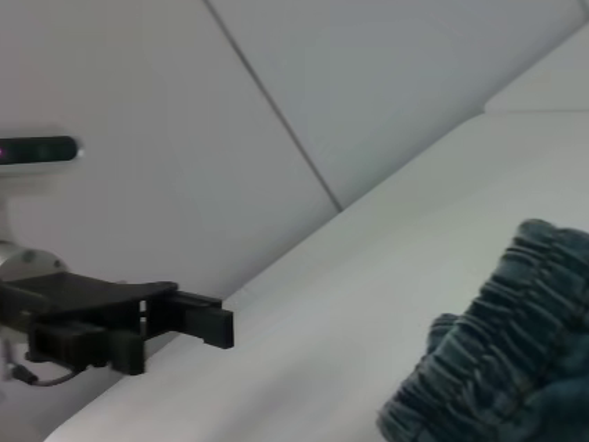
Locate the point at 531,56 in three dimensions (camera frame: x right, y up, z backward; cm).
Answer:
(28.2, 19.7, -98.7)

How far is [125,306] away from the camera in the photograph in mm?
460

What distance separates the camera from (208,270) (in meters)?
0.90

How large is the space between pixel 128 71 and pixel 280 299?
0.27 metres

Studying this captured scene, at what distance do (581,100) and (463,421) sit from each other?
20.52 inches

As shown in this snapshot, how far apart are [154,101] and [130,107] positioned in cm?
2.4

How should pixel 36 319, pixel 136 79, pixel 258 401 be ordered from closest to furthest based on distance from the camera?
pixel 36 319
pixel 258 401
pixel 136 79

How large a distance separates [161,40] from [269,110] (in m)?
0.13

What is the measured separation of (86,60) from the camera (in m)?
0.82

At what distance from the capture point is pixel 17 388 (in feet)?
2.88

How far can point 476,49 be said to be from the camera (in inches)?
37.76

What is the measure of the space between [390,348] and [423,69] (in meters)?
0.44

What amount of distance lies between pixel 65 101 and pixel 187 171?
13.7cm

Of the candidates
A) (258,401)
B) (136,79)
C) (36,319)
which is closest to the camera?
(36,319)

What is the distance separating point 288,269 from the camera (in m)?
0.88

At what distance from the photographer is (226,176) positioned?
0.89 metres

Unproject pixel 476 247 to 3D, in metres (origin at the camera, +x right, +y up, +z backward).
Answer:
(0.145, -0.021, -0.663)

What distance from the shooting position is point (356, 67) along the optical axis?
2.996 ft

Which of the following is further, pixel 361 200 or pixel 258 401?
pixel 361 200

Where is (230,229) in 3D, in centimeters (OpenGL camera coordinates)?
(-6.8, -0.9, -90.3)

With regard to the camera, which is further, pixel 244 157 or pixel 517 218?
pixel 244 157

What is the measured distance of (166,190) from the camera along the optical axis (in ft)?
2.85

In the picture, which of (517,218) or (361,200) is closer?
(517,218)
